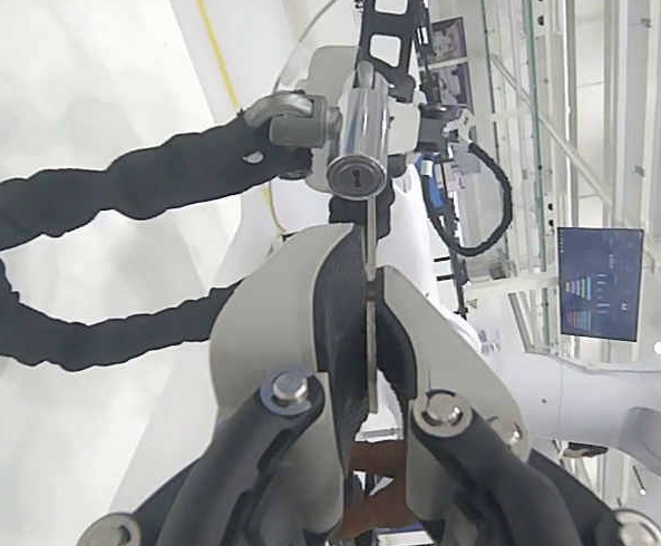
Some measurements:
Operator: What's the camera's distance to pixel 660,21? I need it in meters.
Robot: 3.988 meters
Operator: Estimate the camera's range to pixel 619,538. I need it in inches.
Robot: 2.8 inches
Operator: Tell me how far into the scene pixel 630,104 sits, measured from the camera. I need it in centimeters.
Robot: 443.8 centimeters
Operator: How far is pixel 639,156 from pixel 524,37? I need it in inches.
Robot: 63.5 inches
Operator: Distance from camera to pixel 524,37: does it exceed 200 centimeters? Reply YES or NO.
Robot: YES
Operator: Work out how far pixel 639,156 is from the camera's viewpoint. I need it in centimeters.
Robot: 458.9 centimeters
